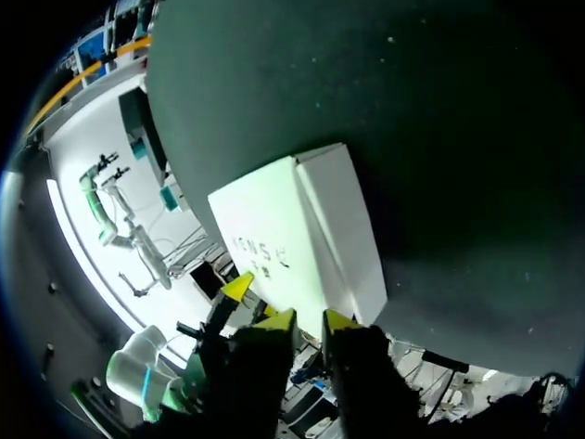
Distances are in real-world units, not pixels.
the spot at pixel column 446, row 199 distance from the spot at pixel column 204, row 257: 2.17 metres
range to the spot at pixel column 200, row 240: 1.80 metres
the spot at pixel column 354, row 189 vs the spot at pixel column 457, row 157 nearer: The spot at pixel column 457, row 157
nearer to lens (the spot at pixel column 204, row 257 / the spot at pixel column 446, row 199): The spot at pixel column 446, row 199
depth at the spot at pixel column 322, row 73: 0.09 metres
